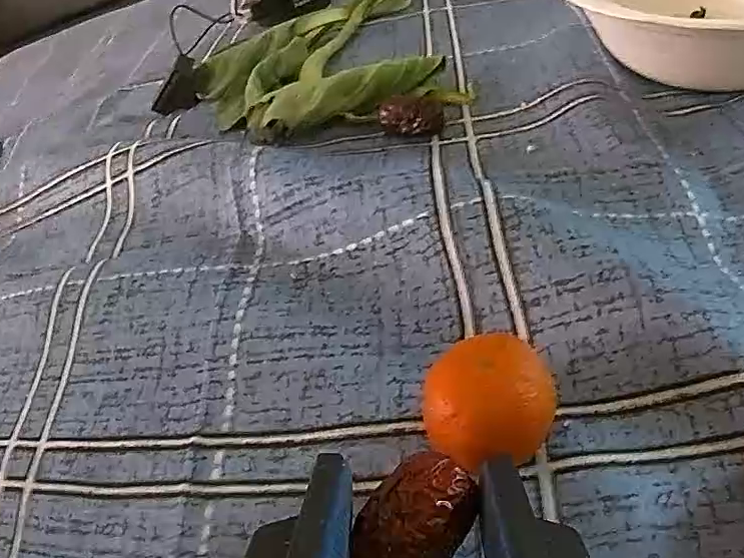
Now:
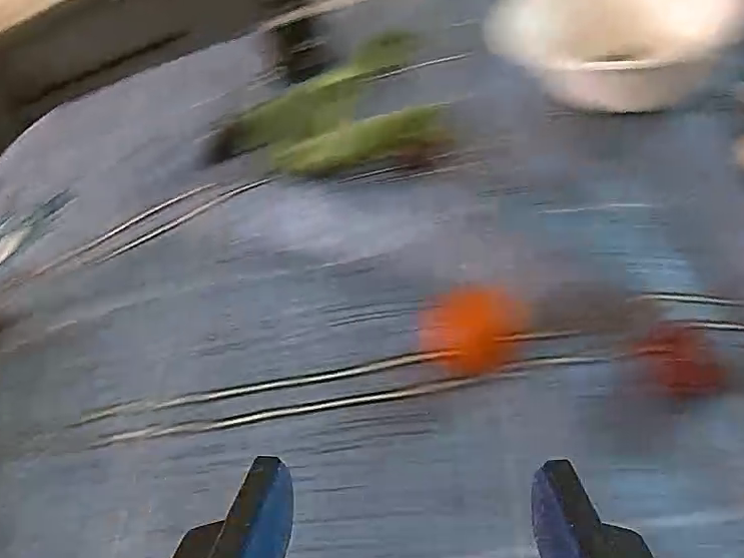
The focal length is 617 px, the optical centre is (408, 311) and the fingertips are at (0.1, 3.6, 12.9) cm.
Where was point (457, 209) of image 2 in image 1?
[463, 199]
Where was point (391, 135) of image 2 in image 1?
[384, 91]
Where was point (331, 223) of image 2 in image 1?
[292, 203]
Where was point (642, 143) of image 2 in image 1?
[713, 130]
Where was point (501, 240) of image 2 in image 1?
[523, 252]
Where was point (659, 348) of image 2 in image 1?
out of view
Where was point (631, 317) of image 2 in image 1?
[707, 394]
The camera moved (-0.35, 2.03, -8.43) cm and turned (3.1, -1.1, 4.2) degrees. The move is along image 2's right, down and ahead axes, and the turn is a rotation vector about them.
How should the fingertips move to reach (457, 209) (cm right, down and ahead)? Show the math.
In image 1: (463, 199)
Lens distortion: small
With the camera's turn undone = (463, 199) rotated by (-3.1, 1.1, -4.2) degrees = (467, 229)
Disparity in y = 229 − 209 = 20 px
Pixels from centre = 229 − 311 = -82 px
Depth = (focal length × move down − pixels from centre × move ahead) ÷ disparity = (617 × 2.03 − (-82) × (-8.43)) ÷ 20 = (1252.51 − 691.26) ÷ 20 = 561.25 ÷ 20 = 28.1 cm
Right of the camera = (x − centre x) × depth ÷ focal length = (457 − 408) × 28.1 ÷ 617 = 2.2 cm
Down from the camera = (y − centre y) × depth ÷ focal length = (209 − 311) × 28.1 ÷ 617 = -4.6 cm
Offset = (right, down, depth) − fingertips = (2.2, -4.6, 28.1) − (0.1, 3.6, 12.9) = (2.1, -8.2, 15.2) cm
Is that point where the fingertips would close? no
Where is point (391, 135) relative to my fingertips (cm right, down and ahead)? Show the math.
In image 1: (384, 91)
Lens distortion: too large to triangulate
Depth ≈ 35.2 cm
Right of the camera ≈ -1.0 cm
Down from the camera ≈ -10.3 cm
Offset = (right, down, depth) − fingertips = (-1.0, -10.3, 35.2) − (0.1, 3.6, 12.9) = (-1.1, -13.9, 22.3) cm
Is that point where the fingertips would close? no
